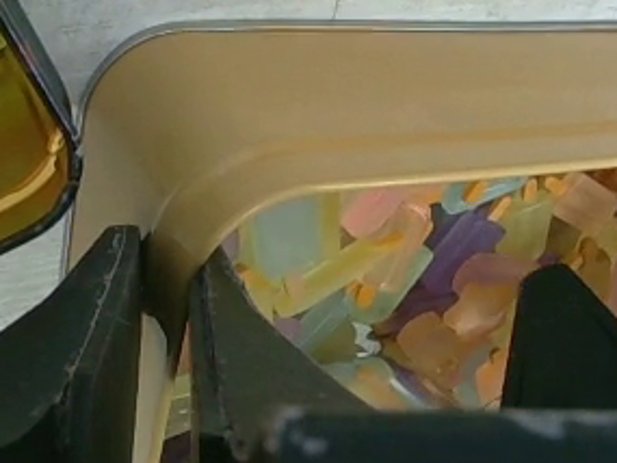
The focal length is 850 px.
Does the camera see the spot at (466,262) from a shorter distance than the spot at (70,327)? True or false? false
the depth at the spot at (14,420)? Roughly 0.070 meters.
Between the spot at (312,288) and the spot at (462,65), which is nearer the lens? The spot at (462,65) sits closer.
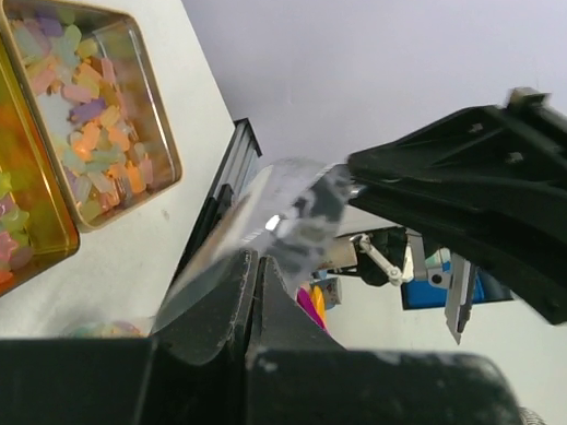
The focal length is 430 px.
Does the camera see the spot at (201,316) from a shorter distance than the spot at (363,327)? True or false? true
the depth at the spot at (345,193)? Roughly 0.210 meters.
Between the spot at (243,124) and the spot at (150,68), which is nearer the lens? The spot at (150,68) sits closer.
